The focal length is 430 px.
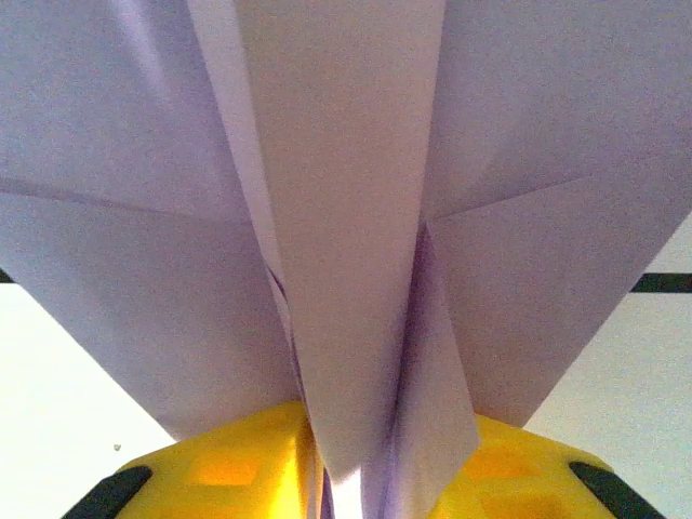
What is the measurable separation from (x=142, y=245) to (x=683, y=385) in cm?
11.0

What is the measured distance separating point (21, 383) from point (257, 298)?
6.8 cm

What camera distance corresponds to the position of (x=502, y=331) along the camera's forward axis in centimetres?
7.9

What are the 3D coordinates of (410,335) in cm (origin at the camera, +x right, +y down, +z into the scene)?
(1.2, 1.3, 7.8)

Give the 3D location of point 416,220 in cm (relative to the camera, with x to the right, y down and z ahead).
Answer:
(1.2, -0.7, 7.2)

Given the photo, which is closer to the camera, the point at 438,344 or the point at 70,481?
the point at 438,344

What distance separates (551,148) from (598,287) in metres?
0.03

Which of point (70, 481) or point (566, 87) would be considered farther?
point (70, 481)

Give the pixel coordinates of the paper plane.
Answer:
(346, 216)

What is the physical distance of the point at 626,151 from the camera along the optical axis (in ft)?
0.24

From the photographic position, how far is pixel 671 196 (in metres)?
0.07

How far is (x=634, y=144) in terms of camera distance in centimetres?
7.2

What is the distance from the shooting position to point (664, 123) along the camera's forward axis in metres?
0.07

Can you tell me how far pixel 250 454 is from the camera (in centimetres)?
6.9

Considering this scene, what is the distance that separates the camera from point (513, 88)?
7.0 cm

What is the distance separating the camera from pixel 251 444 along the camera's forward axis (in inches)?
2.81

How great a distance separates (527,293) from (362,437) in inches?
1.65
